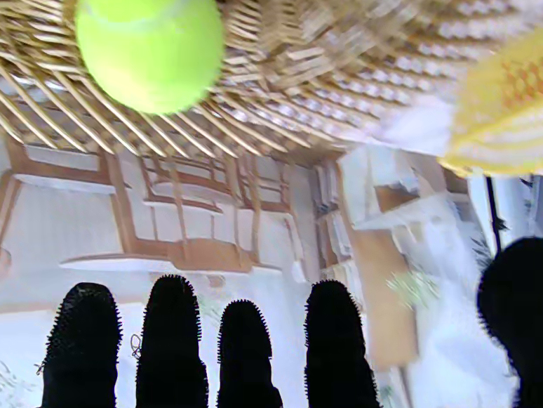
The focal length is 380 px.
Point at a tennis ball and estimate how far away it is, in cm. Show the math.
Position in the image: (151, 43)
Endpoints: (82, 56), (222, 56)
Span in pixels = 222 - 82 = 140 px
True span ≈ 6.8 cm
Depth = focal length * true span / span in pixels = 380 * 6.8 / 140 = 18.5 cm
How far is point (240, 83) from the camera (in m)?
0.251
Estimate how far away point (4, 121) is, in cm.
20.7
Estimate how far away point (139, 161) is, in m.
0.600
